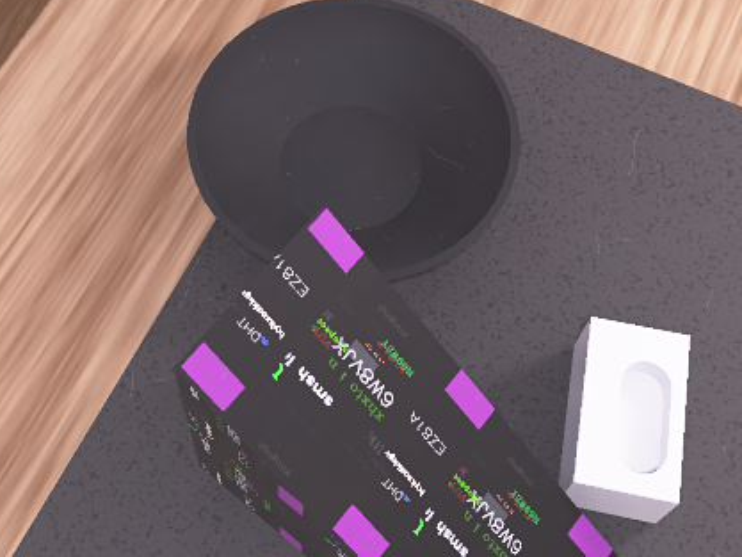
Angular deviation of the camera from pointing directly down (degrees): 24
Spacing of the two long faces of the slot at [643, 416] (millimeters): 20
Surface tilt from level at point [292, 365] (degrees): 36
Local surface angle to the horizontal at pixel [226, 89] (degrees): 45
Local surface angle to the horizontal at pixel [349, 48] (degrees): 40
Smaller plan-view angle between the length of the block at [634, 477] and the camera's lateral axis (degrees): 80
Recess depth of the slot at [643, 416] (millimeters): 12
